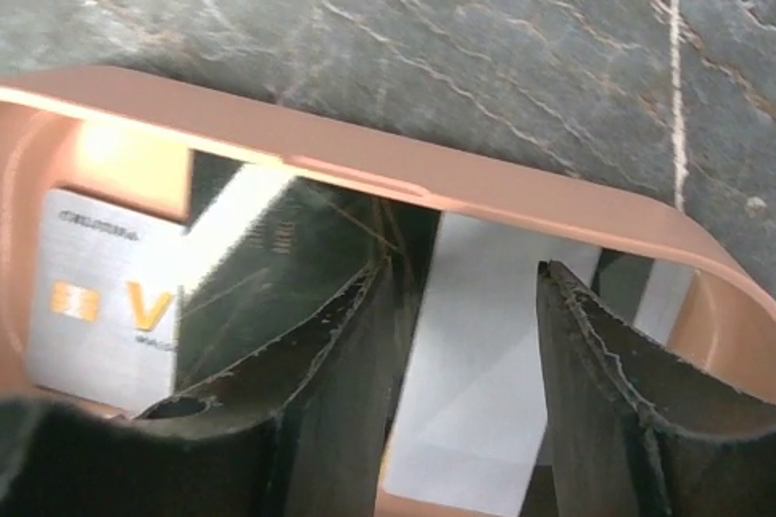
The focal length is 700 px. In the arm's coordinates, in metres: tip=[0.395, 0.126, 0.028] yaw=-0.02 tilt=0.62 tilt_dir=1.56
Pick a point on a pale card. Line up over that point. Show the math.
Pale card: at (477, 372)
Where the gripper would land: (465, 257)
Error right in the image ≈ 0.003 m
Error up in the image ≈ -0.031 m
Image right, in the arm's axes = (cos(yaw), sin(yaw)) = (cos(-0.02), sin(-0.02)) = (1.000, -0.020)
Image up, in the arm's axes = (-sin(yaw), cos(yaw)) = (0.020, 1.000)
Move = error right * image right + error up * image up = 0.003 * (1.000, -0.020) + (-0.031) * (0.020, 1.000) = (0.002, -0.031) m
Goal = tip + move = (0.395, 0.126) + (0.002, -0.031) = (0.397, 0.095) m
Length of the move = sqrt(0.002^2 + (-0.031)^2) = 0.031 m
Lined up before the move (within 0.02 m)? 0.031 >= 0.02, so no
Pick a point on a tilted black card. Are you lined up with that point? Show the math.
Tilted black card: at (261, 260)
Where the gripper would land: (465, 257)
Error right in the image ≈ -0.048 m
Error up in the image ≈ -0.001 m
Image right, in the arm's axes = (cos(yaw), sin(yaw)) = (cos(-0.02), sin(-0.02)) = (1.000, -0.020)
Image up, in the arm's axes = (-sin(yaw), cos(yaw)) = (0.020, 1.000)
Move = error right * image right + error up * image up = -0.048 * (1.000, -0.020) + (-0.001) * (0.020, 1.000) = (-0.048, 0.000) m
Goal = tip + move = (0.395, 0.126) + (-0.048, 0.000) = (0.347, 0.126) m
Length of the move = sqrt((-0.048)^2 + 0.000^2) = 0.048 m
Lined up (within 0.02 m)? 0.048 >= 0.02, so no
